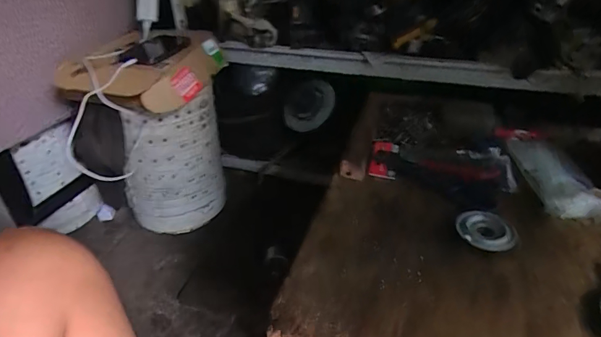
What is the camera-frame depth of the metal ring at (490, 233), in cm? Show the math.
Opposite edges: (455, 220), (517, 241)
Real span parallel to the image plane ≈ 8.9 cm
Apparent span = √((517 - 455)² + (241 - 220)²) = 65 px
Focal length ≈ 390 px
Depth = focal length · real span / apparent span = 390 · 8.9 / 65 = 53.4 cm
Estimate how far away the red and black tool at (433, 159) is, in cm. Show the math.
Opposite edges: (372, 156), (512, 171)
Real span parallel to the image plane ≈ 23.9 cm
Apparent span = √((512 - 372)² + (171 - 156)²) = 141 px
Depth = focal length · real span / apparent span = 390 · 23.9 / 141 = 66.1 cm
